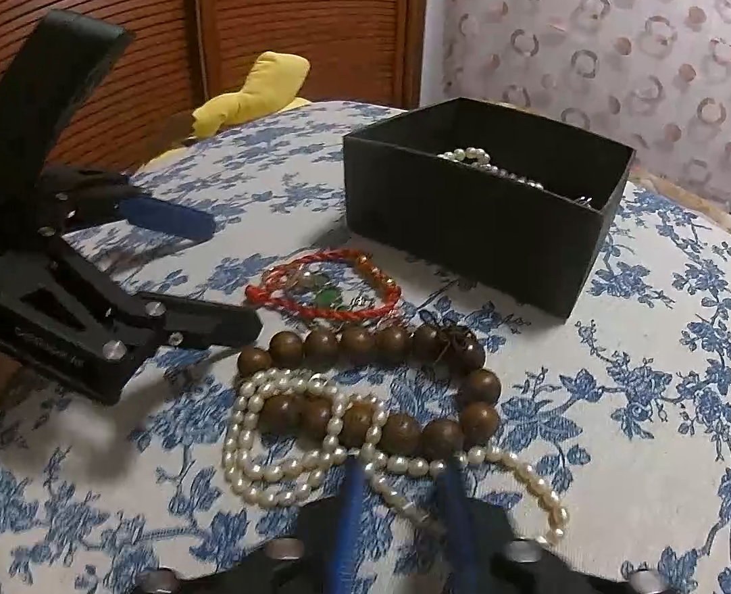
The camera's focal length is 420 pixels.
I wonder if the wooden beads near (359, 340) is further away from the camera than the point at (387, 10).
No
